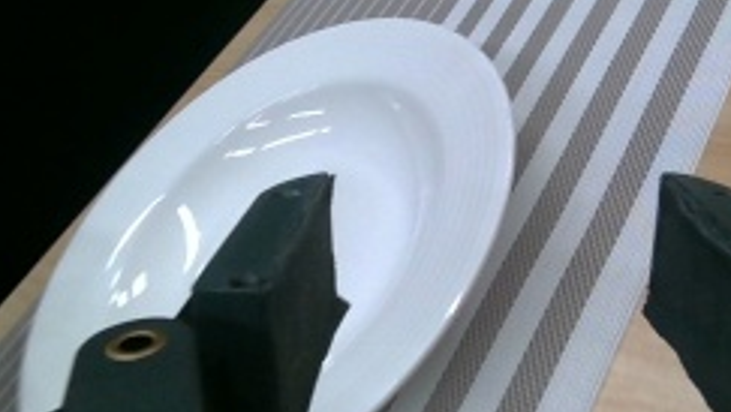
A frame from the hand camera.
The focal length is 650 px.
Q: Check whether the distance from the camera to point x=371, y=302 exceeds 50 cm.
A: No
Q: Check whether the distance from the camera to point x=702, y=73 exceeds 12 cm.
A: Yes
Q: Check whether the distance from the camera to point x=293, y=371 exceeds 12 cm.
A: No
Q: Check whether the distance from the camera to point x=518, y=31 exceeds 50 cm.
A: No
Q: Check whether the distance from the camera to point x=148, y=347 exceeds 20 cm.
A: No
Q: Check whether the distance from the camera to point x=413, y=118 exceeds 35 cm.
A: No
